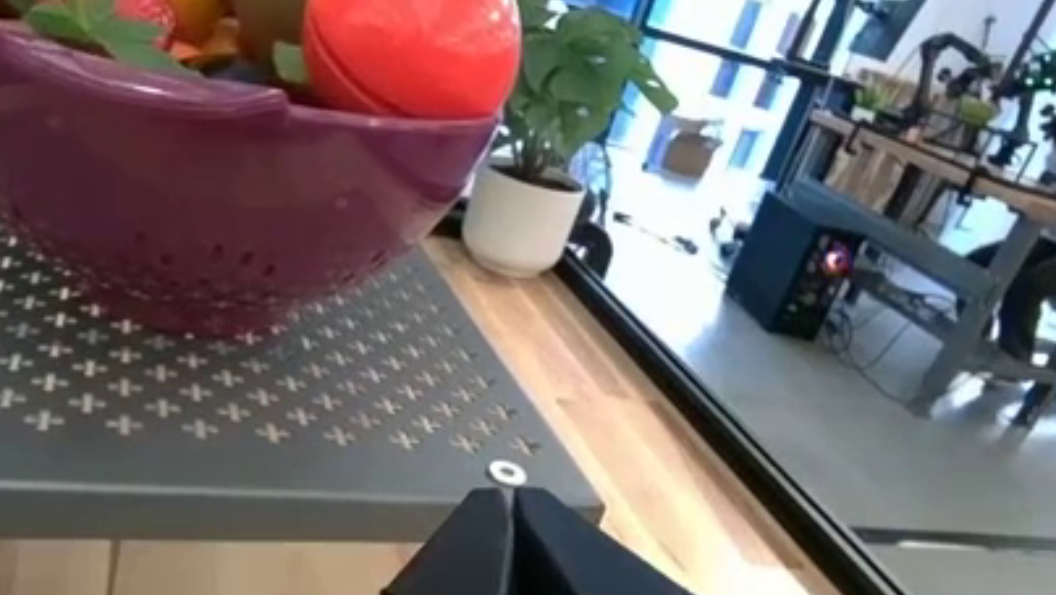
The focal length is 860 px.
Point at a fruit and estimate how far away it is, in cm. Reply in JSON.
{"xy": [412, 17], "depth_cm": 18.9}
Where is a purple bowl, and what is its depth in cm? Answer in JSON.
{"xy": [216, 197], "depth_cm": 16.1}
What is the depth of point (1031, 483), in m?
2.981
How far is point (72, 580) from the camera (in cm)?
31.8
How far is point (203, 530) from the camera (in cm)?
16.4
